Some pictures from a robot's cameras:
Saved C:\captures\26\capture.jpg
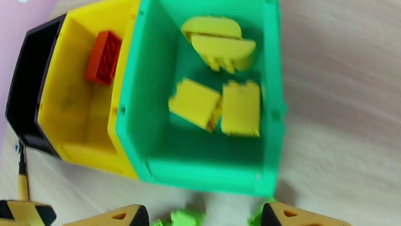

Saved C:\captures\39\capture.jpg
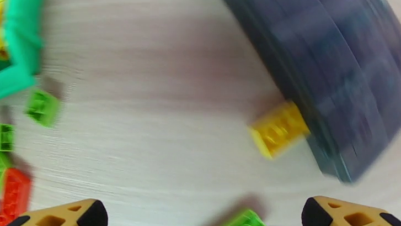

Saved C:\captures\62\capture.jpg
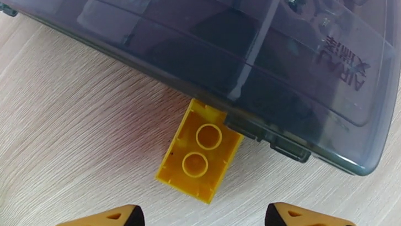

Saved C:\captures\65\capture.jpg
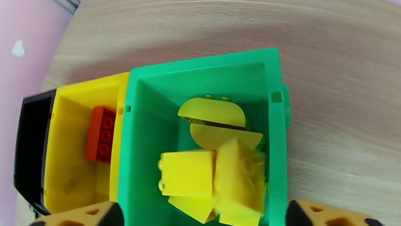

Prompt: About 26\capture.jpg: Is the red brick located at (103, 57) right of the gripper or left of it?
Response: For the red brick located at (103, 57), it's left.

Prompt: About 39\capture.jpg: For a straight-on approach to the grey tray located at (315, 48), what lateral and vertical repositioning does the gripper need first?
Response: Correction is 9.5 cm right and 4.3 cm up.

